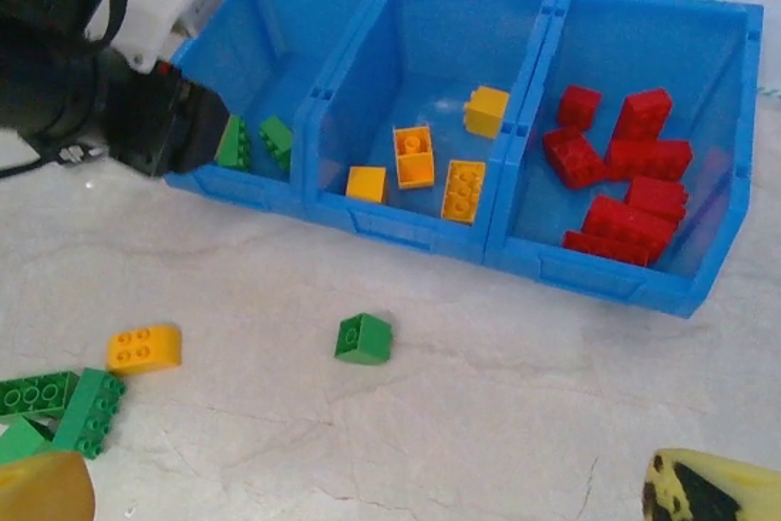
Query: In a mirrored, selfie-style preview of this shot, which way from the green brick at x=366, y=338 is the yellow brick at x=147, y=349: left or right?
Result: right
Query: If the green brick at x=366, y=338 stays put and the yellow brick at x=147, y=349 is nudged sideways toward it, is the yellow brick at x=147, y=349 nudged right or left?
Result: right
